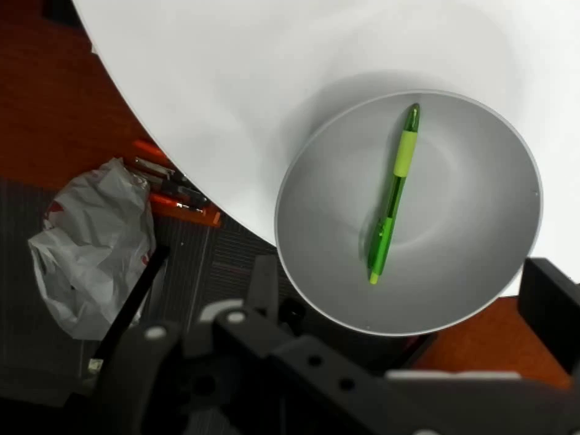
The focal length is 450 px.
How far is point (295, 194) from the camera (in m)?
0.29
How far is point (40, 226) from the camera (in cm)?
116.8
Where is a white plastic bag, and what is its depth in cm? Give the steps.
Position in the image: (94, 245)
Endpoints: (51, 314), (134, 176)
Size in pixels = sqrt((134 - 51)^2 + (314 - 176)^2) = 161 px
Real size: about 34.6 cm
Distance = focal length * real size / size in pixels = 450 * 34.6 / 161 = 96.7 cm
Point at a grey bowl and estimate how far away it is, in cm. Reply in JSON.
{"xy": [468, 217], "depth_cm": 33.8}
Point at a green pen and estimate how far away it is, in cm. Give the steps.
Position in the image: (384, 229)
Endpoints: (370, 282), (416, 103)
Size in pixels = sqrt((416 - 370)^2 + (282 - 103)^2) = 185 px
Real size: about 13.5 cm
Distance = focal length * real size / size in pixels = 450 * 13.5 / 185 = 32.8 cm
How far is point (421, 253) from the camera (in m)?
0.35
